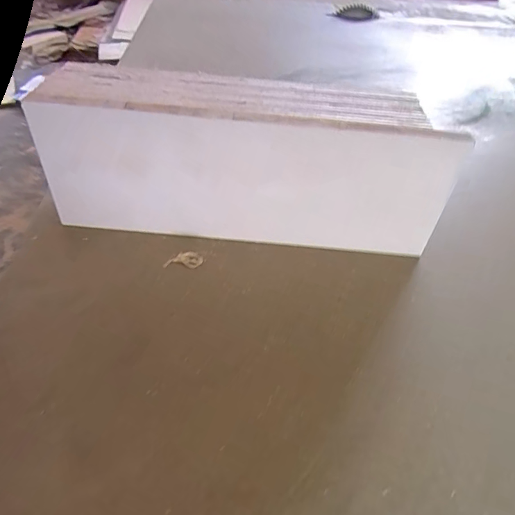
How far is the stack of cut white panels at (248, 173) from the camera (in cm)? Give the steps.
Opposite edges: (22, 110), (471, 150)
Actual size ≈ 42.5 cm
Size in pixels = √((471 - 22)² + (150 - 110)²) = 451 px
Focal length ≈ 400 px
Depth = focal length × actual size / size in pixels = 400 × 42.5 / 451 = 37.7 cm
